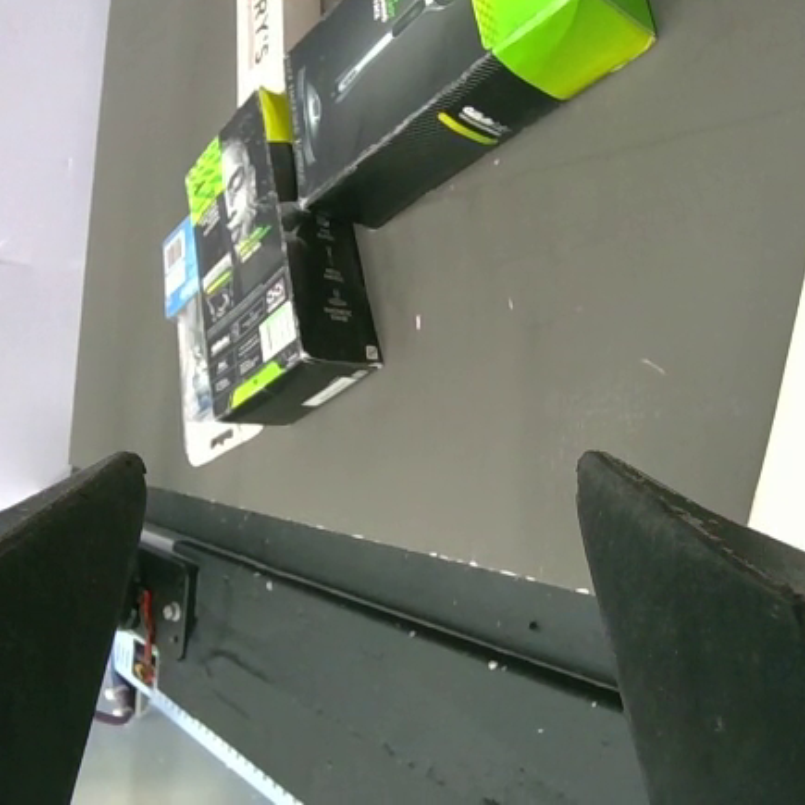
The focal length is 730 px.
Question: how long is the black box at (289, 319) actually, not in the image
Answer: 0.194 m

